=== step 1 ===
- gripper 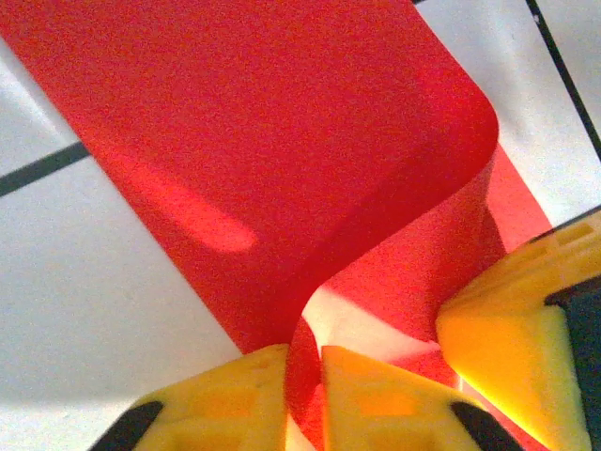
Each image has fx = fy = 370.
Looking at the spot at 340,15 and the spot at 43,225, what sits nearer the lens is the spot at 43,225.
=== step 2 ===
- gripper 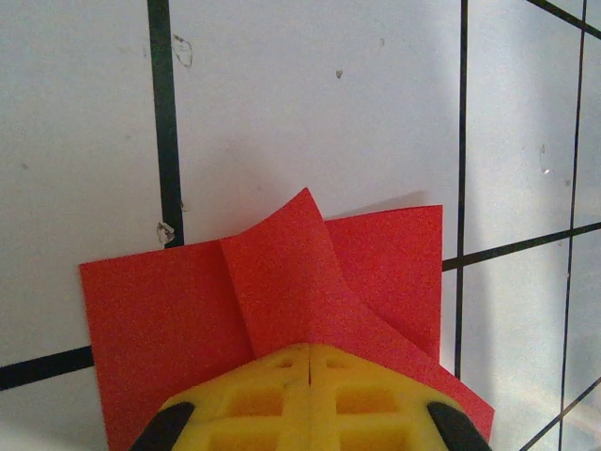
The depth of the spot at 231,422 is 5.9 cm.
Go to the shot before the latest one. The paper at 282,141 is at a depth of 9.7 cm.
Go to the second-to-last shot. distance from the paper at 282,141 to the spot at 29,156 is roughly 5.8 cm
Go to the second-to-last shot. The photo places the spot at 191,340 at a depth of 9.0 cm.
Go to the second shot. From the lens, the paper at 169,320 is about 7.4 cm away.
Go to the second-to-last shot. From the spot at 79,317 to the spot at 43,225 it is 2.2 cm.
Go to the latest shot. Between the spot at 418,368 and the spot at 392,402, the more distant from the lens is the spot at 418,368.
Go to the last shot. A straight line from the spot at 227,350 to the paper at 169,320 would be 1.5 cm long.
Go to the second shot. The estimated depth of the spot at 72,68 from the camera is 6.2 cm.
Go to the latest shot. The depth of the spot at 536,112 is 15.7 cm.
